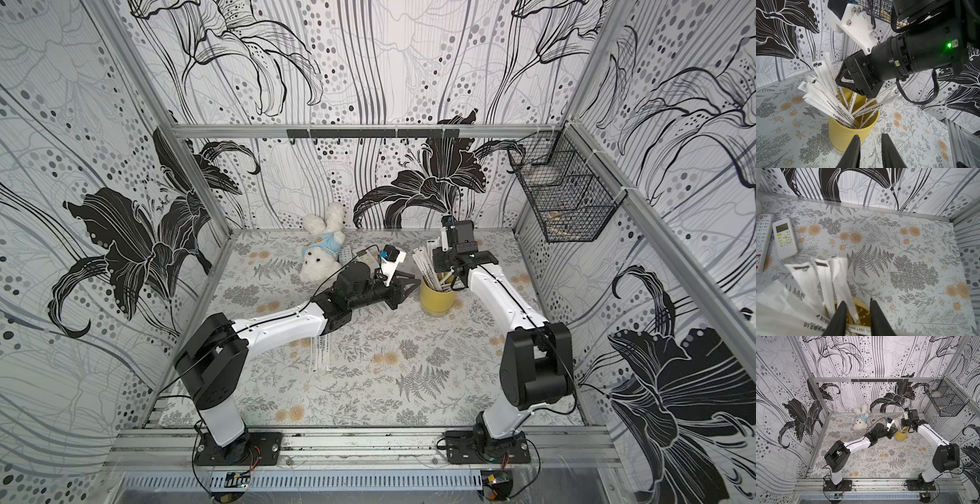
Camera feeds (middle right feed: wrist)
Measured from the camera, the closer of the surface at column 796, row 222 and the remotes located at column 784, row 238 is the remotes located at column 784, row 238.
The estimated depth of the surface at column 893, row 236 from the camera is 0.342 meters.
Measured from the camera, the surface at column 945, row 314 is 0.284 meters away.
